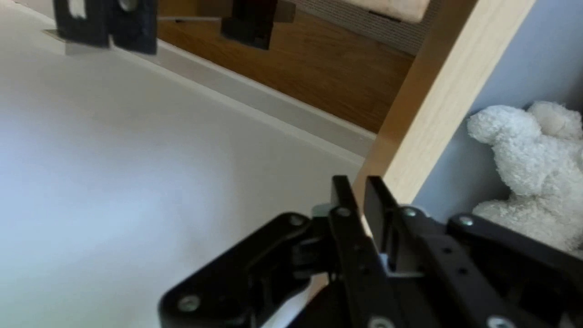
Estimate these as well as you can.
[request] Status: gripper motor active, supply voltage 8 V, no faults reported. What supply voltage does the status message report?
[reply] 8 V
[request] depth check: pixel [386, 254] beyond the point at [448, 99]?
[reply] No
[request] Give me the direct distance from the point at [448, 99] to pixel [5, 235]. [millimeters] A rough figure will do. Reply in plain English.
[reply] Going straight from the point at [448, 99] to pixel [5, 235] covers 501 mm.
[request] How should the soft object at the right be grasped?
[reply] Gently, with a light grip
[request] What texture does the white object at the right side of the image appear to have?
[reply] Fluffy
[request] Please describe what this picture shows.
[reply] A black gripper is positioned over a smooth white surface beside a light wooden edge, with a soft white object to the right and black parts at the top.
[request] Tell me how far into the scene pixel [5, 235] sits, measured from the camera. [millimeters] A rough figure will do. Reply in plain English.
[reply] The camera depth at pixel [5, 235] is 404 mm.
